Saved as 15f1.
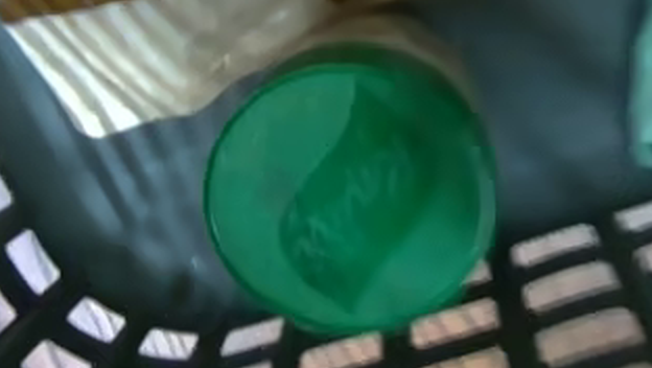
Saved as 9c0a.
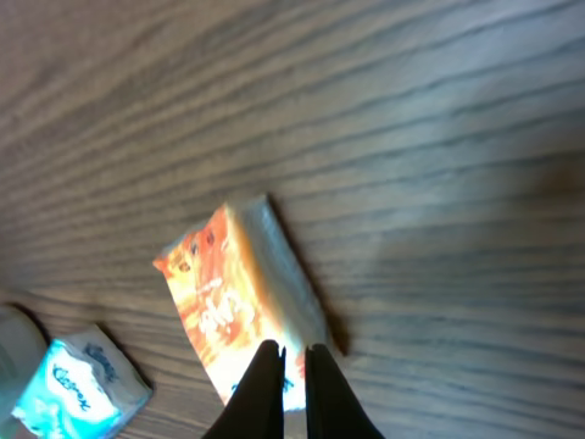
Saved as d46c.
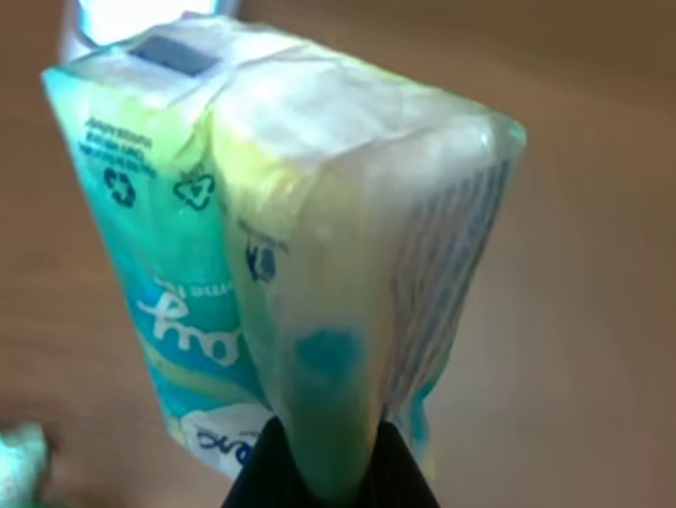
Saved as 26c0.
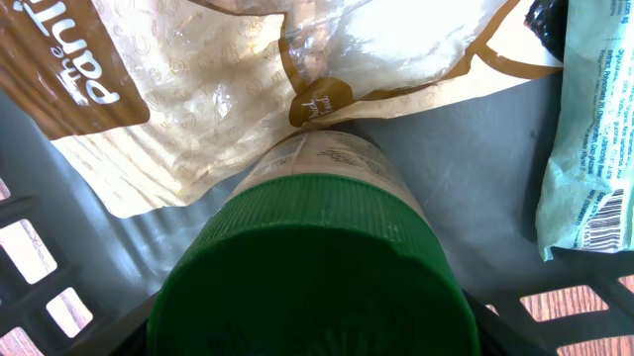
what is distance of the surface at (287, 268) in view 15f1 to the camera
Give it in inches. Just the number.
6.4
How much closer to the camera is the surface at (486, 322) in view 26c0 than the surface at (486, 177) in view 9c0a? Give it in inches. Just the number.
2.2
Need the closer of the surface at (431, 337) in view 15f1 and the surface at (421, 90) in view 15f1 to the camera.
surface at (421, 90) in view 15f1
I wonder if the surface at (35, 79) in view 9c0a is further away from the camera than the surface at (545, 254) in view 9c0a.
Yes
